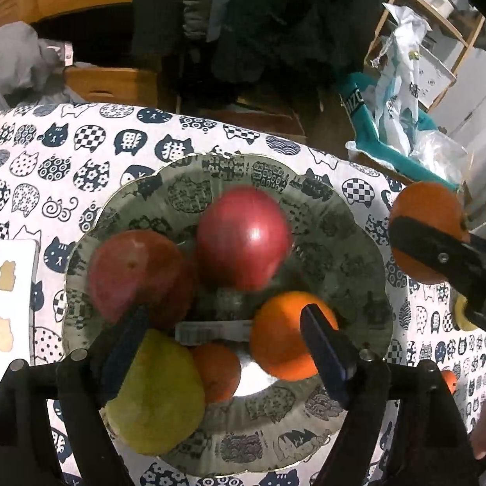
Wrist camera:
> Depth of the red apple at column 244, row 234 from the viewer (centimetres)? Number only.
14.5
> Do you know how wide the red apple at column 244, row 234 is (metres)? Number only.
0.062
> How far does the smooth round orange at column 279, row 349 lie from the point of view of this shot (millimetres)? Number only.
141
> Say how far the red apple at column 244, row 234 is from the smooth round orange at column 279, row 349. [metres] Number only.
0.078
